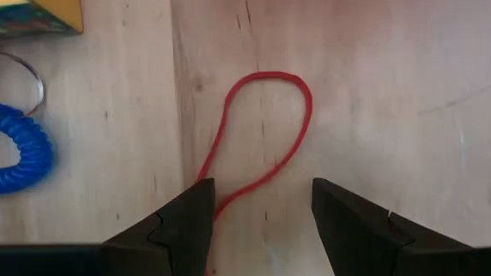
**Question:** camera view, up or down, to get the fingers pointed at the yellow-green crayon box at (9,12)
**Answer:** Up

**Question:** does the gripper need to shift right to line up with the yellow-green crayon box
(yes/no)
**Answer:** No

